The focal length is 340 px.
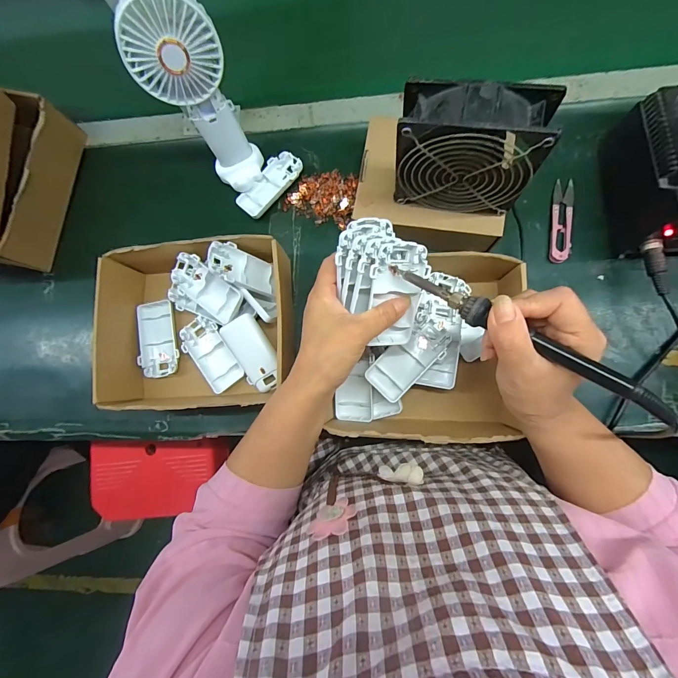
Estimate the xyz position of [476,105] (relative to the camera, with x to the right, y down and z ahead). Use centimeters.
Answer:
(10.4, -17.6, 25.3)

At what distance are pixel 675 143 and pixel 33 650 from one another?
207.6cm

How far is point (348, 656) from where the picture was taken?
0.177 m

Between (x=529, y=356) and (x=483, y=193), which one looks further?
(x=483, y=193)

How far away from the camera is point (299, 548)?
24.5 centimetres

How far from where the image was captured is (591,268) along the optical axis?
0.396 metres

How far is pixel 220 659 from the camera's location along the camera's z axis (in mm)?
183

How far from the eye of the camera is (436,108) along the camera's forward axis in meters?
0.270

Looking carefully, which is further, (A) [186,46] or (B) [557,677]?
(A) [186,46]

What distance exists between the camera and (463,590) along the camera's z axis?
201 mm

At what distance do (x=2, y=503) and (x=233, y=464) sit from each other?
1108 millimetres

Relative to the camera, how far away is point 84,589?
3.928 feet

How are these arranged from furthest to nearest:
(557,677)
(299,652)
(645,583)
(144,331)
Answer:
(144,331), (645,583), (299,652), (557,677)

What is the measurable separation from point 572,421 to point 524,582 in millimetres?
132

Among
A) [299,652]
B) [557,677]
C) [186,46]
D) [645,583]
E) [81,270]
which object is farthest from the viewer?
[81,270]

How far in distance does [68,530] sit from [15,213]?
4.511 feet

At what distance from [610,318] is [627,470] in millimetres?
183

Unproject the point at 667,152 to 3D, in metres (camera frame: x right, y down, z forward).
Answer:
(0.311, -0.177, 0.319)

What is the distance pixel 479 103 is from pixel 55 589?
1766 millimetres

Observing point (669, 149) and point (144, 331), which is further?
point (144, 331)

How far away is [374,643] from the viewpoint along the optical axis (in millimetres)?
185

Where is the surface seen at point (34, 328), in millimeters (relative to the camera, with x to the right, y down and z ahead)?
(-414, -14, 458)

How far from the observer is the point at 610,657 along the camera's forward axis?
6.69 inches
